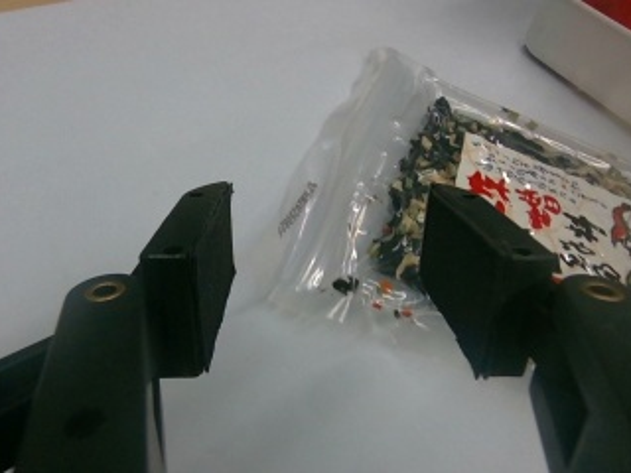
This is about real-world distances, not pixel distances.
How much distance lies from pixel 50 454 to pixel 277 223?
15.5 centimetres

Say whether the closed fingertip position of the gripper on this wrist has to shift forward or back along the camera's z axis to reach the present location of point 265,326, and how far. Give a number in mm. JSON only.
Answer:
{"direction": "forward", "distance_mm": 62}

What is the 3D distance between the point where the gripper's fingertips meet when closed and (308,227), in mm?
88

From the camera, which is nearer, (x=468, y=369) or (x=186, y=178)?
(x=468, y=369)

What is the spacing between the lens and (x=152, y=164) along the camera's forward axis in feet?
0.67

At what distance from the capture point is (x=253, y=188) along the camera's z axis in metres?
0.21

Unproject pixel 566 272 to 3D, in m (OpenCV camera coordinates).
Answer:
(0.113, 0.016, 0.195)

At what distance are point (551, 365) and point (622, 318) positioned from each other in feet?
0.04

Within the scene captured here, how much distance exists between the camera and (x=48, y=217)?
176 mm

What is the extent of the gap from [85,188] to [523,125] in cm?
24.2

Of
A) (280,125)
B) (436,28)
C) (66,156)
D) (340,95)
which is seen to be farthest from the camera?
(436,28)

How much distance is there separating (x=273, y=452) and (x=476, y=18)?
361 millimetres

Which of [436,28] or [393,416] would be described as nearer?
[393,416]

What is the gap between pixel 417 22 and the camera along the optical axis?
0.33m

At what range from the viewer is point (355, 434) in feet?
0.51

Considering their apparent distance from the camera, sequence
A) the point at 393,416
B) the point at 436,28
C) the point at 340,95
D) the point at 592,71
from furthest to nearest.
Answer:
the point at 436,28
the point at 592,71
the point at 340,95
the point at 393,416

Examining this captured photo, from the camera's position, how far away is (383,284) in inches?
6.98

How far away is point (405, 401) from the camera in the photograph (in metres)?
0.17

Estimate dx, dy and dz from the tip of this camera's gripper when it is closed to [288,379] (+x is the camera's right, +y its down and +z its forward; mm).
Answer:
(-11, 58, 52)

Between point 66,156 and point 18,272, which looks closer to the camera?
point 18,272

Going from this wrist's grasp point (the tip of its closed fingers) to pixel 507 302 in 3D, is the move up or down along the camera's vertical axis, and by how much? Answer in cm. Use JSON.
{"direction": "down", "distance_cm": 1.7}

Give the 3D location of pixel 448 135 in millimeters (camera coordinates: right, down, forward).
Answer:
(73, -56, 239)

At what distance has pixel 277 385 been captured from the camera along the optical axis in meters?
0.16

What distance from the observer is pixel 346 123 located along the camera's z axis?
0.24 meters

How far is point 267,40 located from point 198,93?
0.07 m

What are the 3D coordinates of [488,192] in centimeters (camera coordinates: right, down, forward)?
(8.5, -2.2, 21.5)
